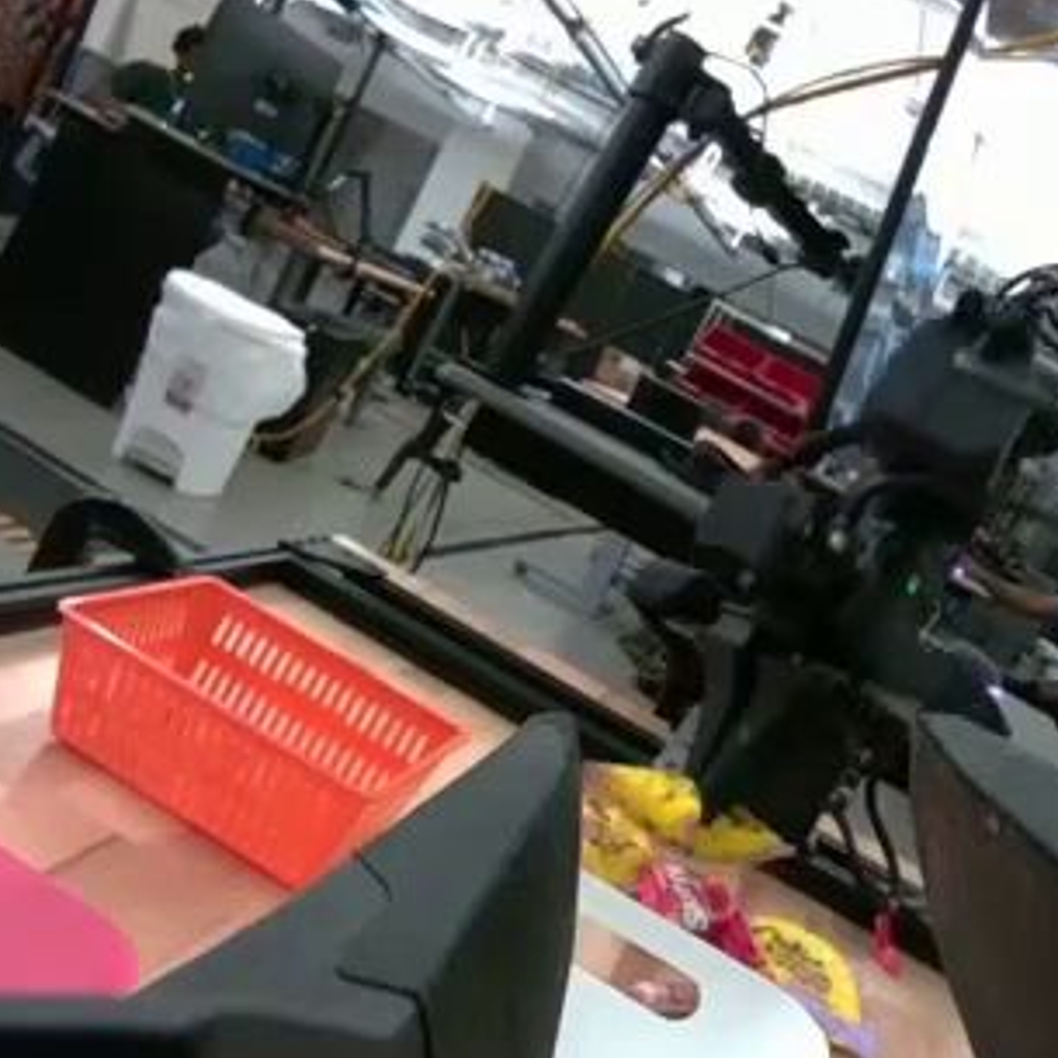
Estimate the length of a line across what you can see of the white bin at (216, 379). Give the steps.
Physical size ≈ 63.4 cm
Edge pixels: (165, 472), (251, 302)
Apparent size = √((251 − 165)² + (472 − 302)²) = 191 px
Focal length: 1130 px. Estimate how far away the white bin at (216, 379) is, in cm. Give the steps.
Distance = focal length × physical size ÷ apparent size = 1130 × 63.4 ÷ 191 = 375.1 cm
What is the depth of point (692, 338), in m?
4.328
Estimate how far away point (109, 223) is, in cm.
386.3
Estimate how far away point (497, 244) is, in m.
4.745
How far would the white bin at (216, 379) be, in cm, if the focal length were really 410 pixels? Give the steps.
Distance = focal length × physical size ÷ apparent size = 410 × 63.4 ÷ 191 = 136.1 cm
